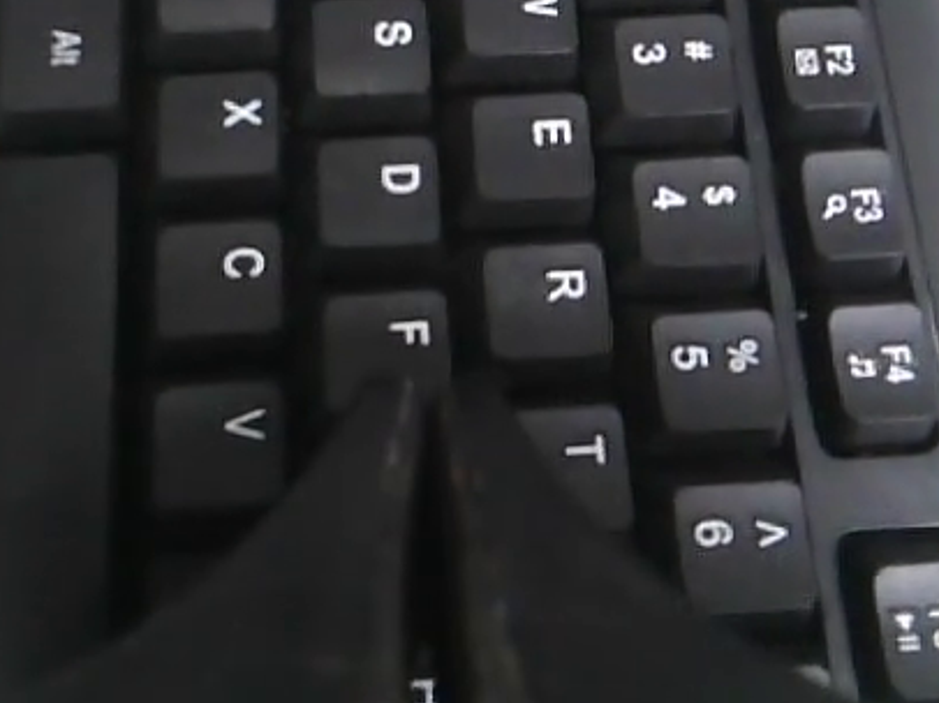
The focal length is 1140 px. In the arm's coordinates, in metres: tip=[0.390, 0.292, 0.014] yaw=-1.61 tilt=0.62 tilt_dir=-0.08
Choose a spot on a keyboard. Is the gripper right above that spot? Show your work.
Keyboard: at (324, 40)
Where the gripper would land: (423, 515)
Error right in the image ≈ -0.013 m
Error up in the image ≈ 0.057 m
Image right, in the arm's axes = (cos(yaw), sin(yaw)) = (cos(-1.61), sin(-1.61)) = (-0.039, -0.999)
Image up, in the arm's axes = (-sin(yaw), cos(yaw)) = (0.999, -0.039)
Move = error right × image right + error up × image up = -0.013 × (-0.039, -0.999) + 0.057 × (0.999, -0.039) = (0.057, 0.011) m
Goal = tip + move = (0.390, 0.292) + (0.057, 0.011) = (0.447, 0.303) m
Length of the move = √(0.057² + 0.011²) = 0.058 m
Lined up (within 0.02 m)? 0.058 ≥ 0.02, so no
